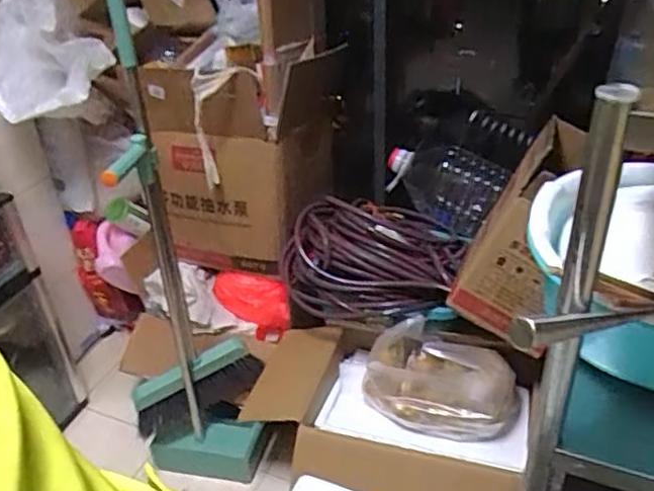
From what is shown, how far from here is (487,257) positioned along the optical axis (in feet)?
3.959

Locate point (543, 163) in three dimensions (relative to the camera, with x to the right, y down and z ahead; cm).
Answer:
(37.6, -14.2, 111.2)

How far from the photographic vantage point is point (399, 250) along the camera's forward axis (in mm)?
1401

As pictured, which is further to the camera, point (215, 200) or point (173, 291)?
point (215, 200)

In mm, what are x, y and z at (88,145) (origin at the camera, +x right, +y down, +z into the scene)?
(-603, -252, 1623)

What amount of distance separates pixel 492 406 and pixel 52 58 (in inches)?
47.11

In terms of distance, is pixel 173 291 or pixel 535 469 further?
pixel 173 291

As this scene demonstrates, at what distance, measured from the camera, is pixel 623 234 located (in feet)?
1.893

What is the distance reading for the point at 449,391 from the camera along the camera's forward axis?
1.262 m

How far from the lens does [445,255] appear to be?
1498 millimetres

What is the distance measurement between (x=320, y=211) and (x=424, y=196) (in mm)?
358

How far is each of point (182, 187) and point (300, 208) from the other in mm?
309

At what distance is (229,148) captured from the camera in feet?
4.766

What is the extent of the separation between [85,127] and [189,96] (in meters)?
0.385

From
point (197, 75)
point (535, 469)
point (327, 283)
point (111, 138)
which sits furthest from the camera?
point (111, 138)

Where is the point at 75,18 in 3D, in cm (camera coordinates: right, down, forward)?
(-65.1, -58.5, 167.0)

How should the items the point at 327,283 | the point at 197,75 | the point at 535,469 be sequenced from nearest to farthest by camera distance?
the point at 535,469
the point at 197,75
the point at 327,283

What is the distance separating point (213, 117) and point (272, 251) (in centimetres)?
34.5

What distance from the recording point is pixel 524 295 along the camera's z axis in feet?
3.832

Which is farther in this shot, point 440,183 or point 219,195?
point 440,183

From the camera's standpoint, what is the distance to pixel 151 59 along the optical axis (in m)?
1.520

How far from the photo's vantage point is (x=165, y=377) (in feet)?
4.549

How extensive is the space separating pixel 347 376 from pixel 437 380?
0.255m
